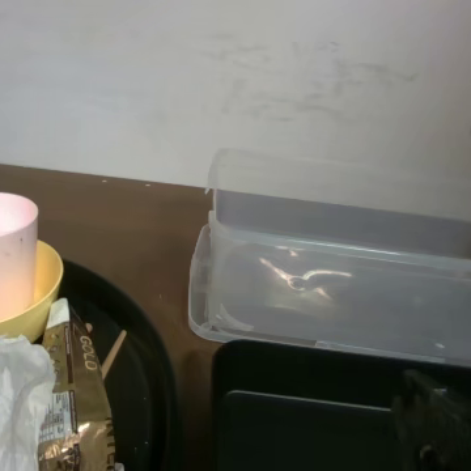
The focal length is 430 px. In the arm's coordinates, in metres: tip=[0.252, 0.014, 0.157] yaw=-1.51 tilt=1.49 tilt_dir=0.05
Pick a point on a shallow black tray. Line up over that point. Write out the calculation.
Shallow black tray: pixel (302, 398)
Where the gripper would land: below the picture
Gap right in the picture ≈ 0.099 m
Gap up in the picture ≈ 0.143 m
Picture right, in the arm's axes = (cos(yaw), sin(yaw)) = (cos(-1.51), sin(-1.51)) = (0.061, -0.998)
Picture up, in the arm's axes = (-sin(yaw), cos(yaw)) = (0.998, 0.061)
Move = gap right × picture right + gap up × picture up = 0.099 × (0.061, -0.998) + 0.143 × (0.998, 0.061) = (0.149, -0.090) m
Target = tip + move = (0.252, 0.014) + (0.149, -0.090) = (0.401, -0.076) m
Length of the move = √(0.149² + (-0.090)²) = 0.174 m
Lined up already (within 0.02 m)? 0.174 ≥ 0.02, so no
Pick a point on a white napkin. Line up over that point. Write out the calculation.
White napkin: pixel (21, 372)
Where the gripper would land: below the picture
Gap right in the picture ≈ -0.078 m
Gap up in the picture ≈ 0.092 m
Picture right, in the arm's axes = (cos(yaw), sin(yaw)) = (cos(-1.51), sin(-1.51)) = (0.061, -0.998)
Picture up, in the arm's axes = (-sin(yaw), cos(yaw)) = (0.998, 0.061)
Move = gap right × picture right + gap up × picture up = -0.078 × (0.061, -0.998) + 0.092 × (0.998, 0.061) = (0.087, 0.083) m
Target = tip + move = (0.252, 0.014) + (0.087, 0.083) = (0.339, 0.097) m
Length of the move = √(0.087² + 0.083²) = 0.120 m
Lined up already (within 0.02 m)? 0.120 ≥ 0.02, so no
